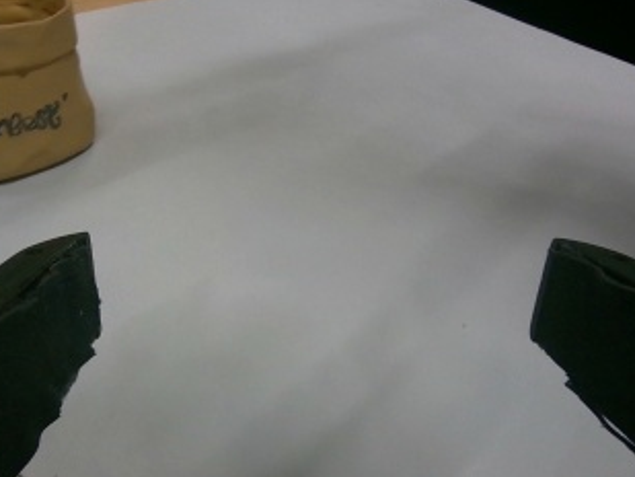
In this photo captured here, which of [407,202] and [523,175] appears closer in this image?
[407,202]

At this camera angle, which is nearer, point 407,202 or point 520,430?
point 520,430

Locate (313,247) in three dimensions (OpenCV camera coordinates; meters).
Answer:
(-0.003, 0.005, 0.228)

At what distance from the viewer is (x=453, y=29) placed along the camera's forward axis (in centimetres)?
46.9

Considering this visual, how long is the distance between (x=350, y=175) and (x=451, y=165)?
0.236ft

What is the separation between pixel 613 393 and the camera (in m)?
0.077

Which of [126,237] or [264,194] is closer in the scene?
[126,237]

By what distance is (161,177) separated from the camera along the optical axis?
242mm

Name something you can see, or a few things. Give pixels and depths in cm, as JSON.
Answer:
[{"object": "tan pouch", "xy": [1, 103], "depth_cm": 19.1}]

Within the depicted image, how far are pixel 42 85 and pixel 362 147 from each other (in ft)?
0.616

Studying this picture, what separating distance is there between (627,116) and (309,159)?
0.953 feet

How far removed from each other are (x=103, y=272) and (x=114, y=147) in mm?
95

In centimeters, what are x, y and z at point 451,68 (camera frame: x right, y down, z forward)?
(11.6, -14.9, 40.3)

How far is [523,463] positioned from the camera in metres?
0.174

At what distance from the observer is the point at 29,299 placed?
0.213 feet

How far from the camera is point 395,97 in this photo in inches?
13.79

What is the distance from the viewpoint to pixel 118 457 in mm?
144

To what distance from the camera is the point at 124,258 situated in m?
0.200
